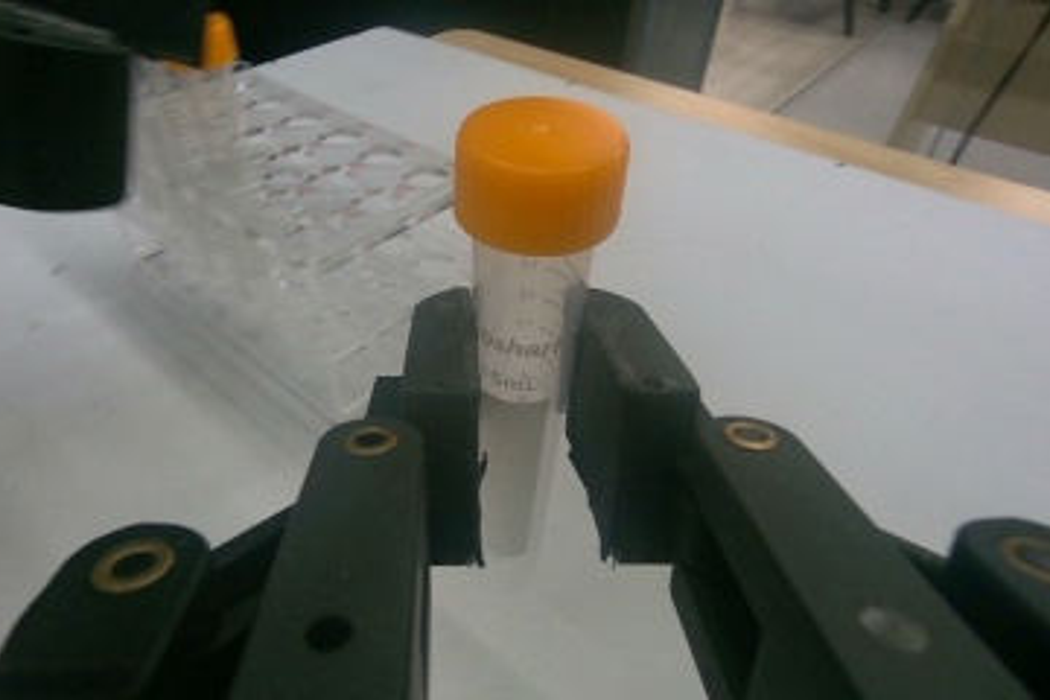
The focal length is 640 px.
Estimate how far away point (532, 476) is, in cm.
10.3
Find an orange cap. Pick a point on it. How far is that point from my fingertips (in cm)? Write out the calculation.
Where the fingertips would meet: pixel (528, 386), depth ≈ 11.2 cm
Orange cap: pixel (541, 144), depth ≈ 6.5 cm
Ahead = object depth - fingertip depth = 6.5 - 11.2 = -4.7 cm
Right of the fingertips ≈ -0.2 cm
Down from the fingertips ≈ -2.8 cm
Distance = sqrt(ahead^2 + right^2 + down^2) = sqrt((-4.7)^2 + (-0.2)^2 + (-2.8)^2) = 5.5 cm
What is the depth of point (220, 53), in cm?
18.2
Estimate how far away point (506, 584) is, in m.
0.188
